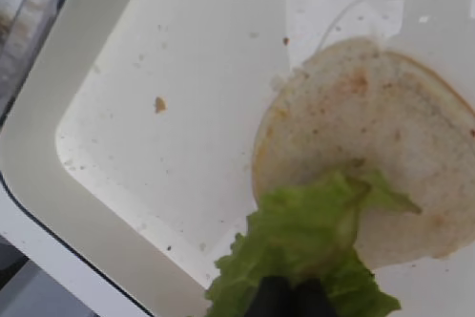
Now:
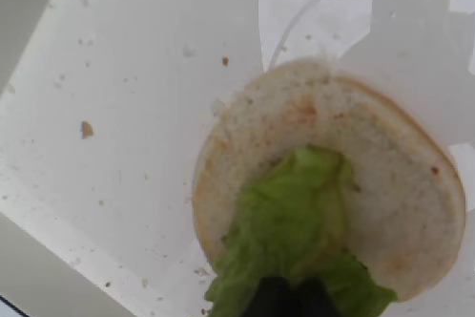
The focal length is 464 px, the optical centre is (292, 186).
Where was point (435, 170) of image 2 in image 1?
[473, 133]
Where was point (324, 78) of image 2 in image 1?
[375, 53]
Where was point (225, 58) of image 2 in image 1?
[286, 38]
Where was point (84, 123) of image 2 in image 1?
[158, 99]
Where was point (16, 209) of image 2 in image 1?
[91, 178]
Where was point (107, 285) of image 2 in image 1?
[168, 248]
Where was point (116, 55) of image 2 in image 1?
[190, 37]
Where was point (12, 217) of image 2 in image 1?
[87, 186]
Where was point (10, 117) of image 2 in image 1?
[92, 95]
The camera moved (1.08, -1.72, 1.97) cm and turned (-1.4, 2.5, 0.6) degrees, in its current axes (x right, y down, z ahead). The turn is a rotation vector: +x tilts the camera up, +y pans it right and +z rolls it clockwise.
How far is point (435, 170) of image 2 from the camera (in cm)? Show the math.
Same point in image 1: (473, 133)
Lens distortion: small
With the camera's turn undone = (473, 133) rotated by (1.4, -2.5, -0.6) degrees = (450, 121)
Parallax in y = 121 − 170 = -49 px
Pixels from centre = 121 − 186 = -65 px
Depth = (focal length × move down − pixels from centre × move ahead) / parallax = (464 × (-1.72) − (-65) × 1.97) / (-49) = (-798.08 − (-128.05)) / (-49) = -670.03 / (-49) = 13.7 cm
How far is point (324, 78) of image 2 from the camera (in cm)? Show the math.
Same point in image 1: (375, 53)
Lens distortion: small
With the camera's turn undone = (375, 53) rotated by (1.4, -2.5, -0.6) degrees = (353, 41)
Parallax in y = 41 − 78 = -37 px
Pixels from centre = 41 − 186 = -145 px
Depth = (focal length × move down − pixels from centre × move ahead) / parallax = (464 × (-1.72) − (-145) × 1.97) / (-37) = (-798.08 − (-285.65)) / (-37) = -512.43 / (-37) = 13.8 cm
